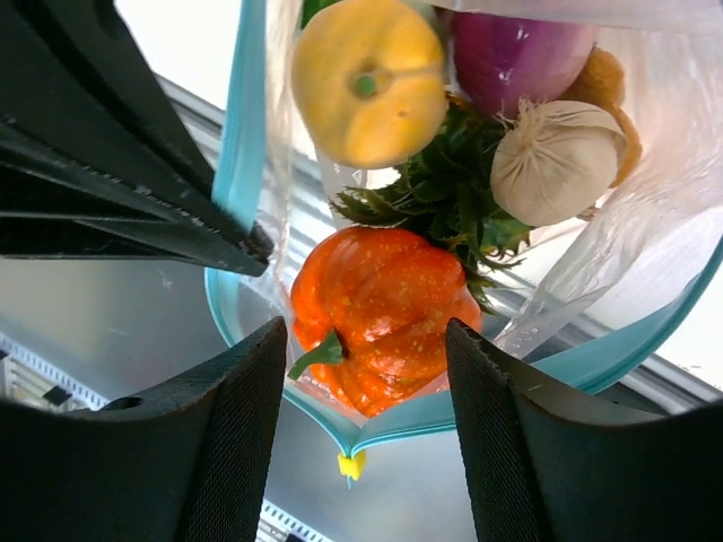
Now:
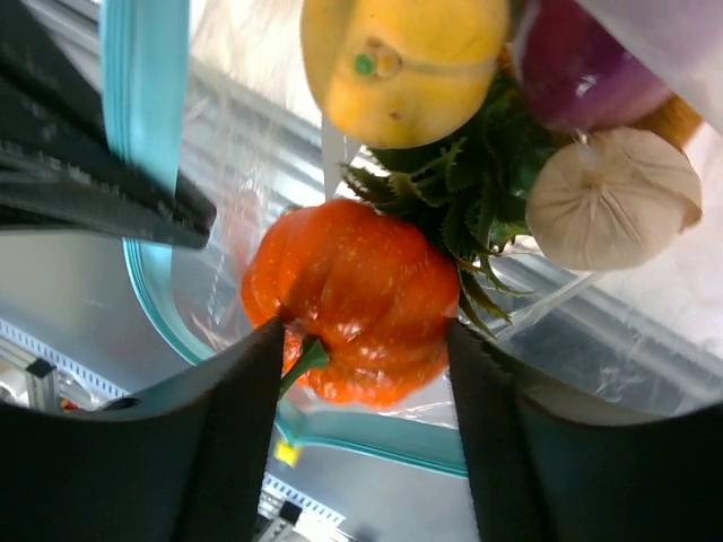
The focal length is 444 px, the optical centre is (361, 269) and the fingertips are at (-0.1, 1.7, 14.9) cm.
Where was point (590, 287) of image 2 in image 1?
[582, 315]
